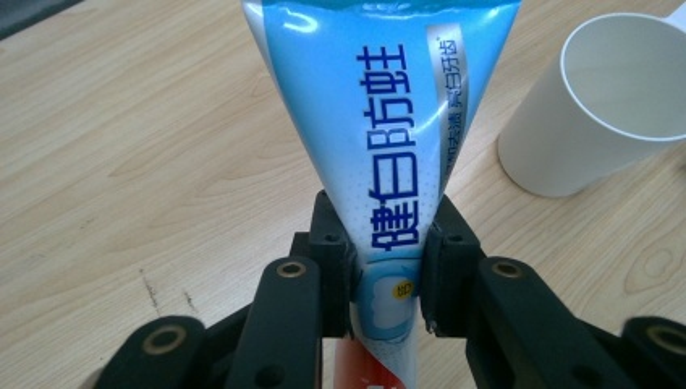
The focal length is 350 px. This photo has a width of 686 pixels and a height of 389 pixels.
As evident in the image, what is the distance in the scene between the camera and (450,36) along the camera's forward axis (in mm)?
75

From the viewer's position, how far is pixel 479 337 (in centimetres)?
7.3

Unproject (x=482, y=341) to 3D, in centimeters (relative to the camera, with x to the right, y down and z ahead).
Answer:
(2.9, 3.0, 7.2)

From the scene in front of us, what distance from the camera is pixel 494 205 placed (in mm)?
253

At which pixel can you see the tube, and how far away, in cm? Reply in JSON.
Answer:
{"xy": [381, 153], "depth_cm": 7.7}

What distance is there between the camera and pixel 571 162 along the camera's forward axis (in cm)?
20.1

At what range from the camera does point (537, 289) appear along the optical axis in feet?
0.215

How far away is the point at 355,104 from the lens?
0.247 ft

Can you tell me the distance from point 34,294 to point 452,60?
306 millimetres

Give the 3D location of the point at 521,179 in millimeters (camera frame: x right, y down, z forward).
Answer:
(125, -11, 245)

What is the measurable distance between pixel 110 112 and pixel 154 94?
0.124 ft

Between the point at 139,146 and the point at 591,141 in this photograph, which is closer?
the point at 591,141

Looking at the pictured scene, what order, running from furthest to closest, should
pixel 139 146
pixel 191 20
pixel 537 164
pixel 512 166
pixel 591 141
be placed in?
pixel 191 20, pixel 139 146, pixel 512 166, pixel 537 164, pixel 591 141

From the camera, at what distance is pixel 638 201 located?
25.1 centimetres

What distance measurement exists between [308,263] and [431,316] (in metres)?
0.033

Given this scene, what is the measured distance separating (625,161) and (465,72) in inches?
6.70

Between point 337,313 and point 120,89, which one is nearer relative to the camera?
point 337,313

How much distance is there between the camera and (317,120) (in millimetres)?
77
